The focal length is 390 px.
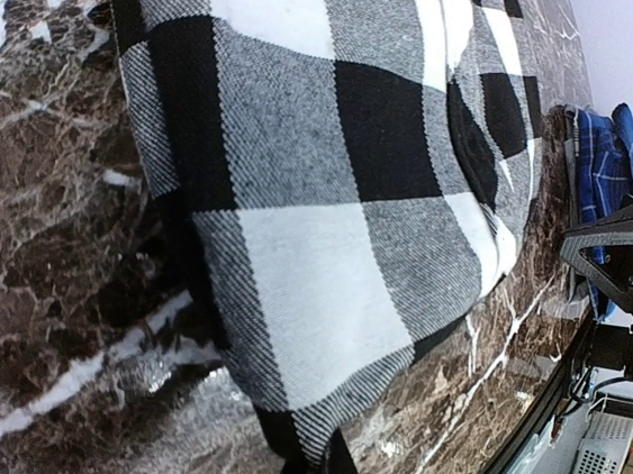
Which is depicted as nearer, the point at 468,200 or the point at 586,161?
the point at 468,200

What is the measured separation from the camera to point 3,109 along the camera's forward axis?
0.07 metres

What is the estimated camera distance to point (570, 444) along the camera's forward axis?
50.8cm

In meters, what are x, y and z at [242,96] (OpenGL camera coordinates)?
(-0.017, 0.032, -0.083)

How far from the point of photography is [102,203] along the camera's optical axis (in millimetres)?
92

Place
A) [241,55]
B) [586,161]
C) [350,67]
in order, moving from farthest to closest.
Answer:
[586,161]
[350,67]
[241,55]

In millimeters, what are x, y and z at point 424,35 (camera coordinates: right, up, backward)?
(40, 74, -124)

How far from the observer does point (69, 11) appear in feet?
0.26

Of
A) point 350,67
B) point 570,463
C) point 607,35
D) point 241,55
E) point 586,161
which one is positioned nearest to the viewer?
point 241,55

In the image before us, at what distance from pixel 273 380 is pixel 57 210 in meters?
0.07

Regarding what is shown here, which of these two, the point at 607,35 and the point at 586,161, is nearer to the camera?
the point at 586,161

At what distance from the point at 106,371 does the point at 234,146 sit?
71 millimetres

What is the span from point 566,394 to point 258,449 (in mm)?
458

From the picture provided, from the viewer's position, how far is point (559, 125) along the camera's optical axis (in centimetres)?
33.0

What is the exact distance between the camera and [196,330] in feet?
0.36

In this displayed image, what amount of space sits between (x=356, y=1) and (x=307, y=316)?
0.10 meters

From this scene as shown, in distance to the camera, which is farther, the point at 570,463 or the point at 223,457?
the point at 570,463

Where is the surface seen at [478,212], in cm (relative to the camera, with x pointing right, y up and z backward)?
(5.8, 0.9, -13.1)

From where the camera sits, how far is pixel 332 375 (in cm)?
8.2

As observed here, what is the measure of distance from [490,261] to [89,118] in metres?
0.13

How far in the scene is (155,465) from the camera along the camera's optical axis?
10.1 cm

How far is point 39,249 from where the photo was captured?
8.1 cm

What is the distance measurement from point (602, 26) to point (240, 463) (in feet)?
2.37
